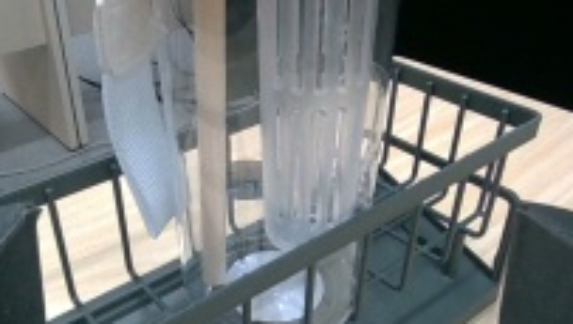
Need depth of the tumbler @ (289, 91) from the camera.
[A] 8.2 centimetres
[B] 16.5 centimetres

[B]

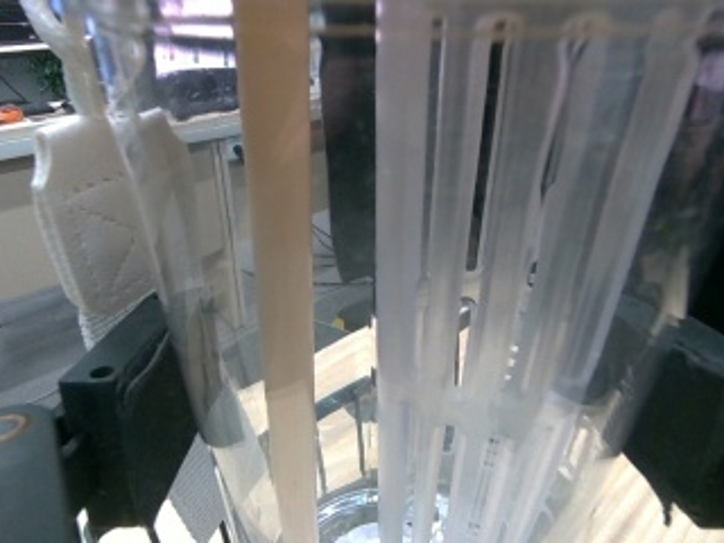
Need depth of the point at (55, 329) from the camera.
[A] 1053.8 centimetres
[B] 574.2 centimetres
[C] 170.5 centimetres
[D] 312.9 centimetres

[C]

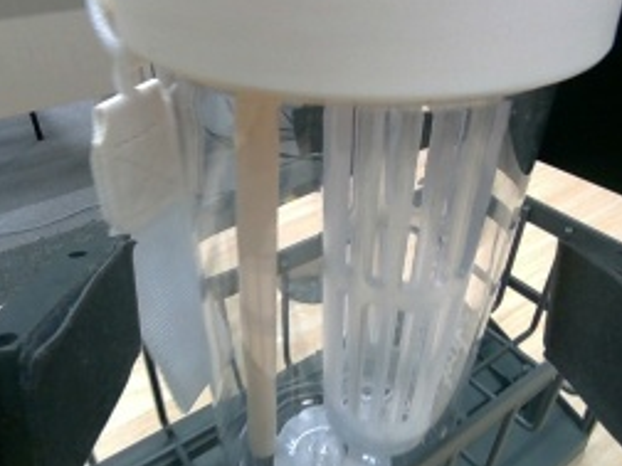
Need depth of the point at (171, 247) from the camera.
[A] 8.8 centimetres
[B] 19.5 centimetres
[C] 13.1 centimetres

[C]

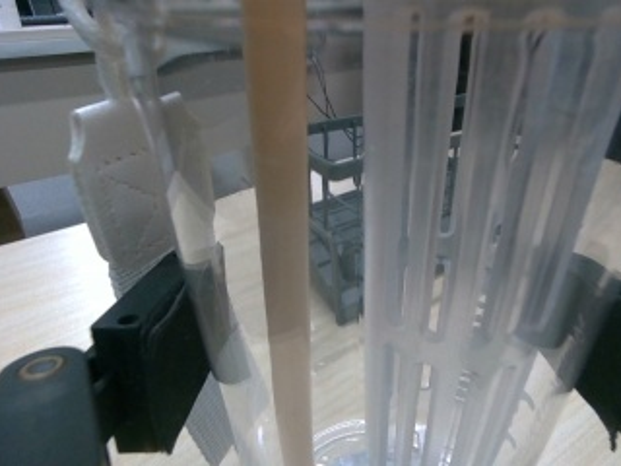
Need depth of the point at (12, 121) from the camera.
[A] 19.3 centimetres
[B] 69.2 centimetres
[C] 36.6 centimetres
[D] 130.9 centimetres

[D]

